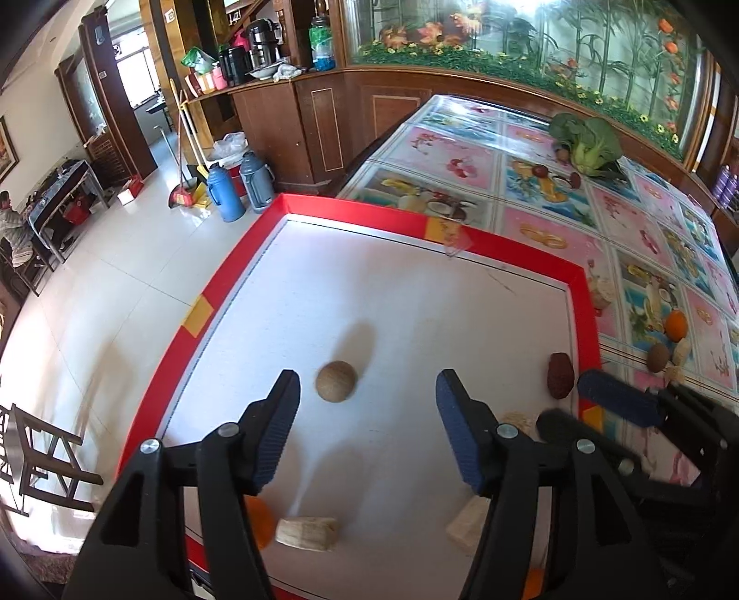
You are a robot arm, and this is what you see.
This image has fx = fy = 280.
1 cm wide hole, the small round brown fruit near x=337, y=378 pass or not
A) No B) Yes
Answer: A
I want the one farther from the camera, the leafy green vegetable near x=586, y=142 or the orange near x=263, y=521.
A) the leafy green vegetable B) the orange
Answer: A
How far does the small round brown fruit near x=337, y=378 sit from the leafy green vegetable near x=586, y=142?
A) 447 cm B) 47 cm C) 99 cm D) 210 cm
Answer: B
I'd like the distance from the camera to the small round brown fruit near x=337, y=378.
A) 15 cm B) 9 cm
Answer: A
